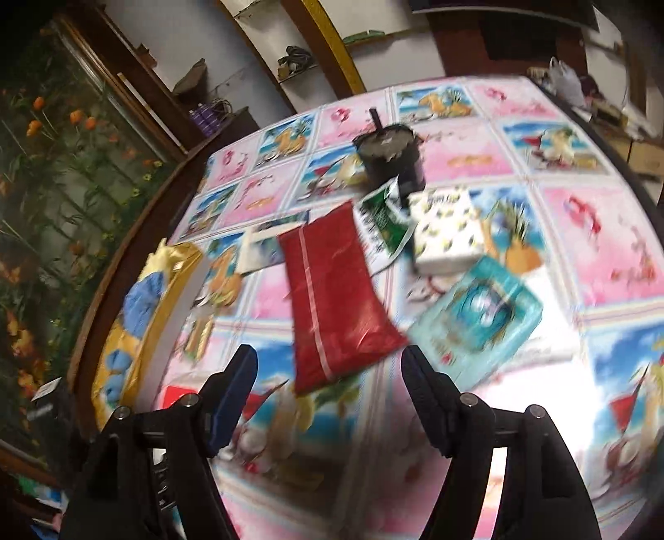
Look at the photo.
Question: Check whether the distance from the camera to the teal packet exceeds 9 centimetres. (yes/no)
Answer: Yes.

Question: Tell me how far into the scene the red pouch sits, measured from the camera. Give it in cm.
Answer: 18.0 centimetres, roughly.

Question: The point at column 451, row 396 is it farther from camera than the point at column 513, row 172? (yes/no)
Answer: No.

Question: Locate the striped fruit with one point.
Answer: I'd need a view that shows the striped fruit, and this one doesn't.

